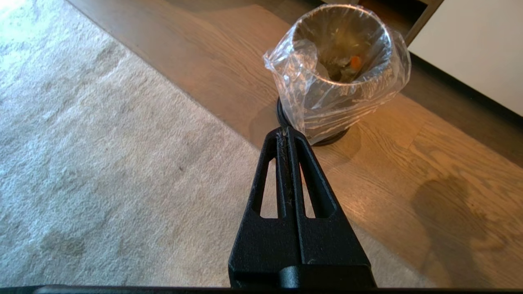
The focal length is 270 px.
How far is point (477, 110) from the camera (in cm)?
82.0
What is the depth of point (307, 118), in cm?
52.6
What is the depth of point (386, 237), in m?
0.708
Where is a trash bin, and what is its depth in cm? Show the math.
Pixel: (339, 106)
Edge pixels: (282, 105), (387, 26)
Span in pixels = sqrt((387 - 282)^2 + (105 - 26)^2) = 131 px
Real span: about 26.9 cm
Distance = focal length * real span / span in pixels = 270 * 26.9 / 131 = 55.4 cm
